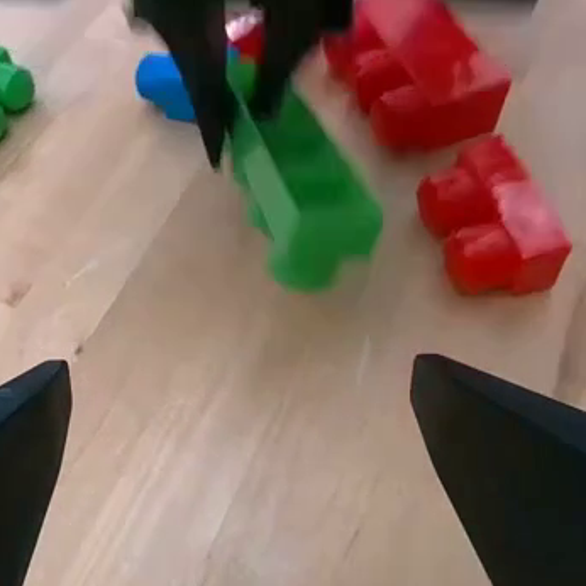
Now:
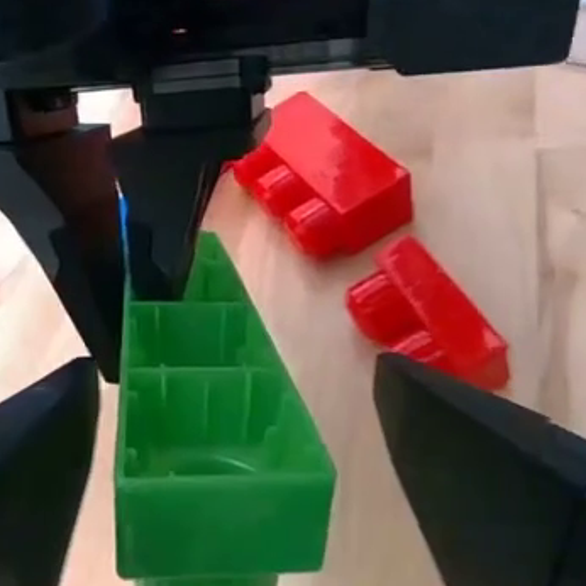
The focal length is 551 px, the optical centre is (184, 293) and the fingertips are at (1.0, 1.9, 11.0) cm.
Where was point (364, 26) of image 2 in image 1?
out of view
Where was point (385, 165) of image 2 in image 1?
[489, 69]
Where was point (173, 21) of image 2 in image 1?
out of view
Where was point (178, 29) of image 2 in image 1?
out of view
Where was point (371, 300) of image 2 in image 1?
[446, 188]
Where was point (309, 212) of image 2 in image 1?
[400, 98]
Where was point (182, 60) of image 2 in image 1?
out of view
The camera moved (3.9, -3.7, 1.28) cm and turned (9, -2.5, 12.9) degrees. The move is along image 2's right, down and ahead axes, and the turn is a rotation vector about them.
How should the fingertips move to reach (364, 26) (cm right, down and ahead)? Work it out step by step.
In image 1: out of view, so can't triangulate
Estimated depth ≈ 10.7 cm
Right of the camera = (x − centre x) × depth ÷ focal length = (364 − 184) × 10.7 ÷ 551 = 3.5 cm
Down from the camera = (y − centre y) × depth ÷ focal length = (26 − 293) × 10.7 ÷ 551 = -5.2 cm
From the fingertips = (right, down, depth) − fingertips = (3.5, -5.2, 10.7) − (1.0, 1.9, 11.0) = (2.5, -7.1, -0.3) cm
Between the fingers? no
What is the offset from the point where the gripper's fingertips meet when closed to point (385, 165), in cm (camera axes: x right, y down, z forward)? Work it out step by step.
In image 1: (489, 69)
Lens distortion: small
Corrected for the turn = (489, 69) rotated by (-9, 2.5, -12.9) degrees = (455, 99)
Parallax in x = 455 − 385 = 70 px
Pixels from centre = 455 − 184 = 271 px
Depth = (focal length × move right − pixels from centre × move ahead) ÷ parallax = (551 × 3.9 − 271 × 1.28) ÷ 70 = (2148.9 − 346.88) ÷ 70 = 1802.02 ÷ 70 = 25.7 cm
Right of the camera = (x − centre x) × depth ÷ focal length = (385 − 184) × 25.7 ÷ 551 = 9.4 cm
Down from the camera = (y − centre y) × depth ÷ focal length = (165 − 293) × 25.7 ÷ 551 = -6.0 cm
From the fingertips = (right, down, depth) − fingertips = (9.4, -6.0, 25.7) − (1.0, 1.9, 11.0) = (8.4, -7.9, 14.7) cm
Between the fingers? no
